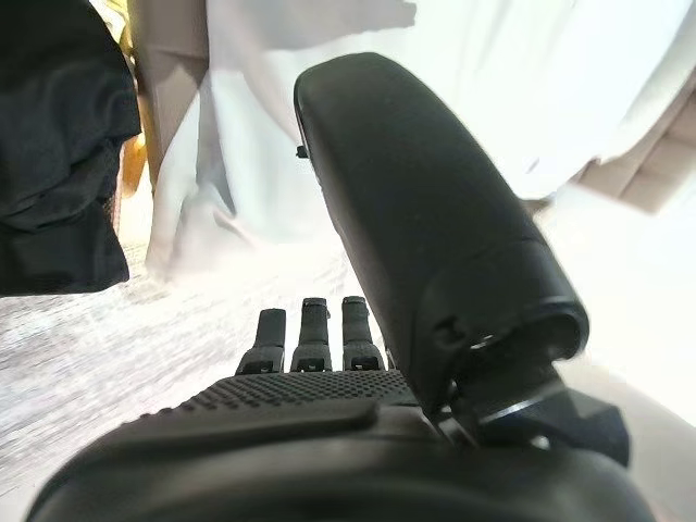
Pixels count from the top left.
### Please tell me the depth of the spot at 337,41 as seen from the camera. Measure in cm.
about 44.8 centimetres

